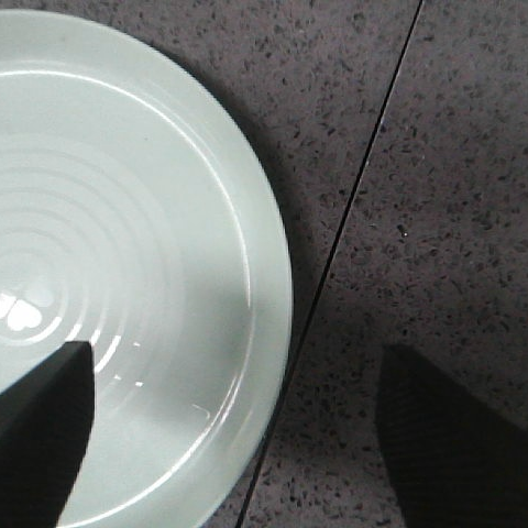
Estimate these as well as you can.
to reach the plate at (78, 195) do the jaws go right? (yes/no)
No.
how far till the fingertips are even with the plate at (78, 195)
Approximately 86 mm.
